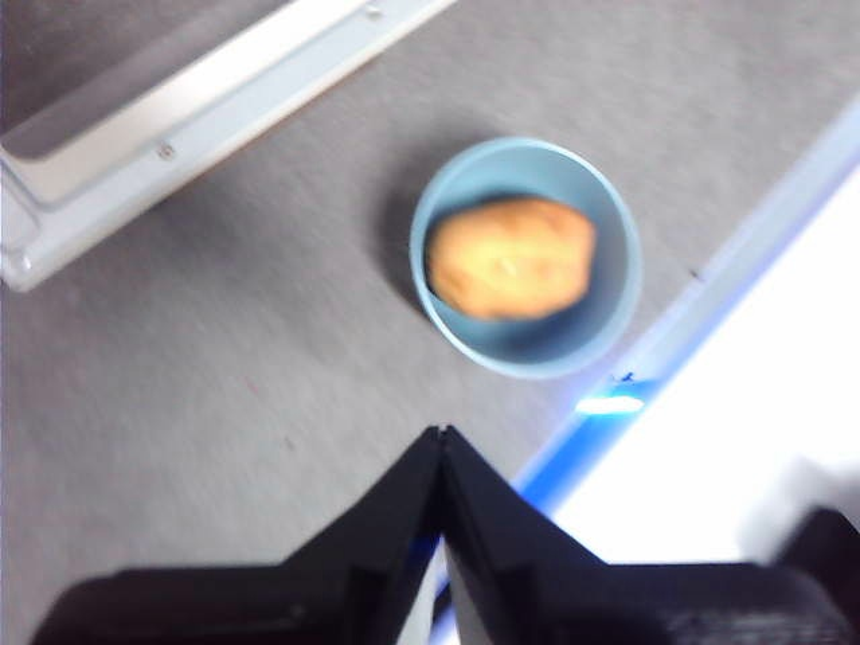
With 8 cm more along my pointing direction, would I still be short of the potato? yes
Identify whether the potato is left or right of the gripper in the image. right
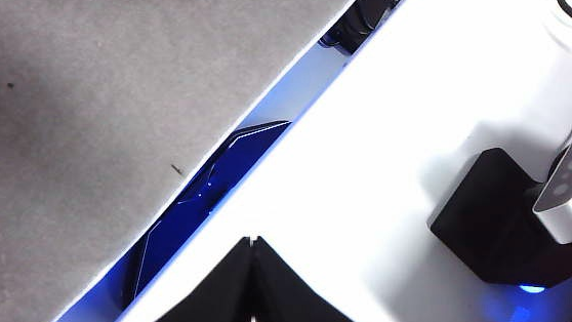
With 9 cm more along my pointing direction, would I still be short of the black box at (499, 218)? yes
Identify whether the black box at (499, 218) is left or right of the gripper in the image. right
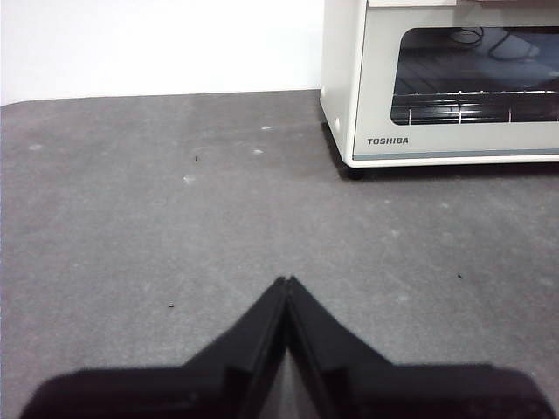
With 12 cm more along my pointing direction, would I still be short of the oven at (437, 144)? yes
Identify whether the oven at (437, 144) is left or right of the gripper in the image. right
